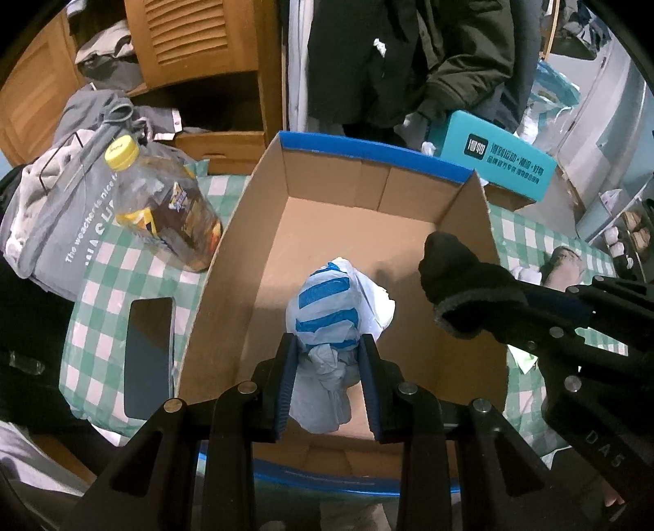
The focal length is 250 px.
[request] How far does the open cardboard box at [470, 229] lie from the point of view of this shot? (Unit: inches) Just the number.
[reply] 9.1
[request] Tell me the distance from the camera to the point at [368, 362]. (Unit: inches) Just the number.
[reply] 3.8
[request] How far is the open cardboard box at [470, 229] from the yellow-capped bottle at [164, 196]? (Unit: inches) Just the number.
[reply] 11.8
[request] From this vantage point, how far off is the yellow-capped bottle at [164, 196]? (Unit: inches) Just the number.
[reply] 7.0
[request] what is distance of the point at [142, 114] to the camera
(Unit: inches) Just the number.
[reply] 21.3
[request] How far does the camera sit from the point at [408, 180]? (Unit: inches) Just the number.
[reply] 10.5
